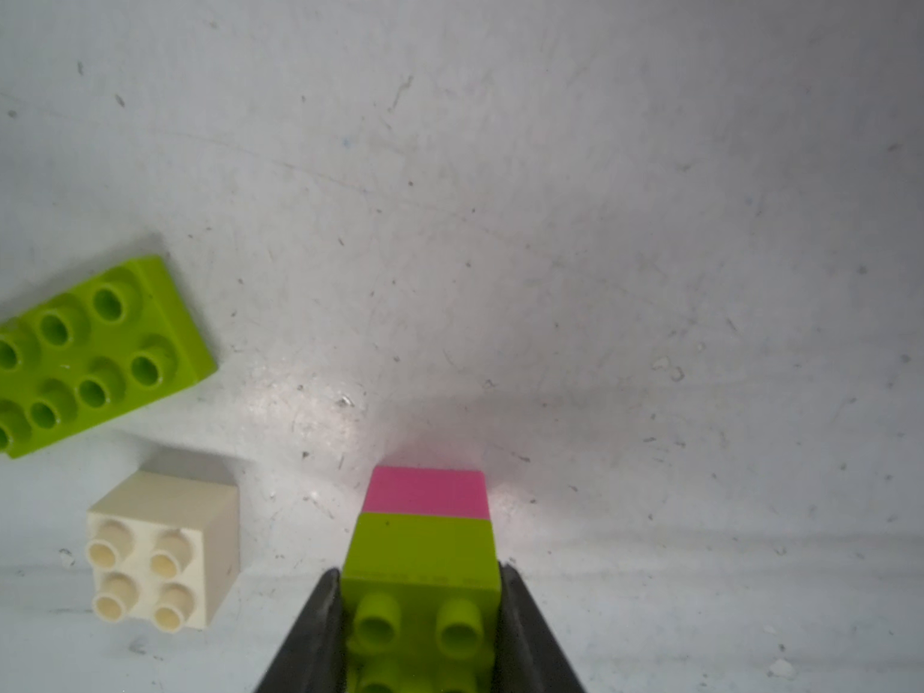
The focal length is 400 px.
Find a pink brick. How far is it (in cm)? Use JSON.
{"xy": [426, 493], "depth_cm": 10.1}
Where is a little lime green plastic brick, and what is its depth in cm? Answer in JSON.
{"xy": [422, 542], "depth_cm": 8.5}
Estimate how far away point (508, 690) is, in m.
0.07
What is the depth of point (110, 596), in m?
0.10
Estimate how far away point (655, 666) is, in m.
0.13
